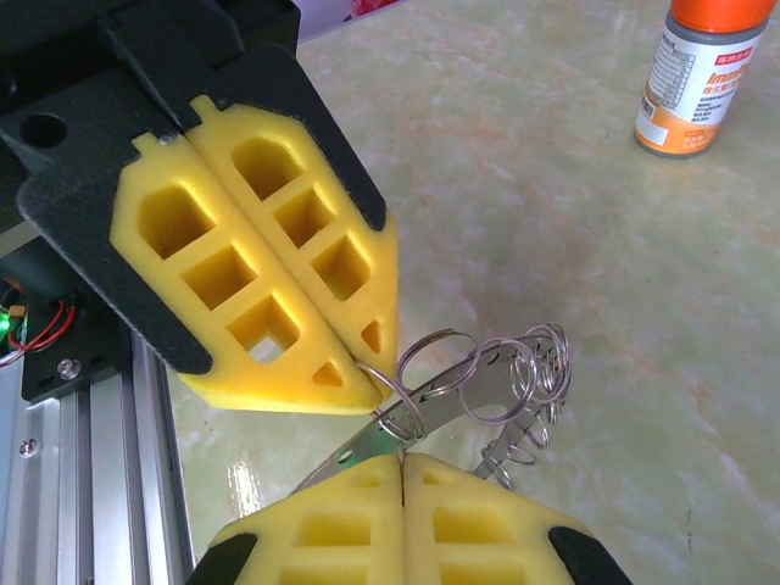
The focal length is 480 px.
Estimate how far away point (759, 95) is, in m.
0.35
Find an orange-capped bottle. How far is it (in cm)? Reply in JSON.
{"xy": [701, 73], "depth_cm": 27.9}
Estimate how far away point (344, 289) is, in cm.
10.4
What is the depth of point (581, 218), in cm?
31.8
